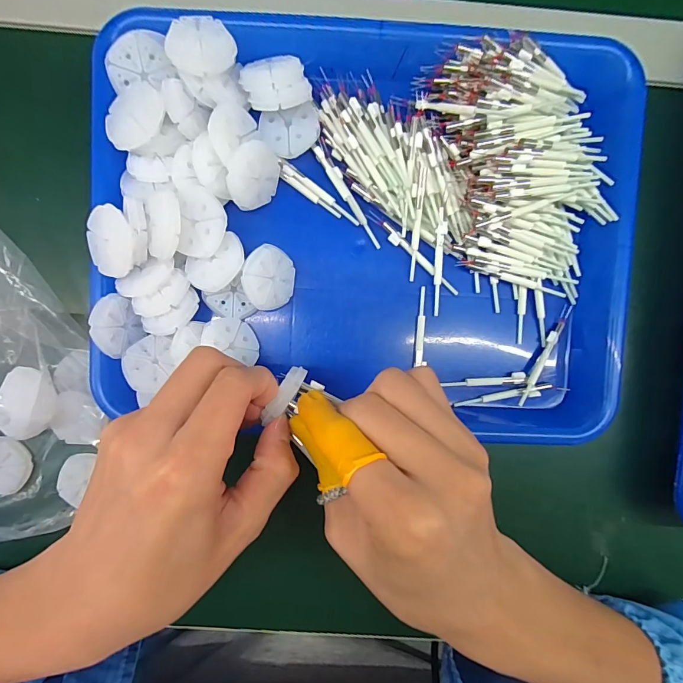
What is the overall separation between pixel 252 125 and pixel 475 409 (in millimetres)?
234

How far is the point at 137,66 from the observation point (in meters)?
0.236

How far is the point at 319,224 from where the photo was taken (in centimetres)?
26.8

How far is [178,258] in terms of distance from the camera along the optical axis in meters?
0.244

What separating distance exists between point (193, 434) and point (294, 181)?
0.597 feet

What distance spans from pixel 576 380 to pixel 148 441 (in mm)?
270

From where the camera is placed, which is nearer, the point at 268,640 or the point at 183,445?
the point at 183,445

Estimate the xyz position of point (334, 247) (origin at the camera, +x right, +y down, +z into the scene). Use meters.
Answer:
(-0.006, -0.062, 0.270)

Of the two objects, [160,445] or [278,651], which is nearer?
[160,445]

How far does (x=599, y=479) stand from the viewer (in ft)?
0.965

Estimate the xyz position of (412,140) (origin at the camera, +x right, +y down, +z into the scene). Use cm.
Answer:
(4.2, -12.1, 25.2)

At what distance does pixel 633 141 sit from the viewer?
0.265 m

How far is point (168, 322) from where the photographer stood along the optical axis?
0.236m

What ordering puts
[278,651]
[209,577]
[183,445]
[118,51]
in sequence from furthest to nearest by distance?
[278,651]
[118,51]
[209,577]
[183,445]

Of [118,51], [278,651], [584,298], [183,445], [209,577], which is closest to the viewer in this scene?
[183,445]

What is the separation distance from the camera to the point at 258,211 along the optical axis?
10.19 inches

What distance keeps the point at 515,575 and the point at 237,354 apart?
195 millimetres

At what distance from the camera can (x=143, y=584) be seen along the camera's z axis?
148mm

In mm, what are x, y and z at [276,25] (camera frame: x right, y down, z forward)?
(-40, -187, 247)

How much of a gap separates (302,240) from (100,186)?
4.92 inches

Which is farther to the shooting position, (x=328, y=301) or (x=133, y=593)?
(x=328, y=301)

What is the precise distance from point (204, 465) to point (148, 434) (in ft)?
0.087

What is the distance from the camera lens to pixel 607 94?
0.882ft
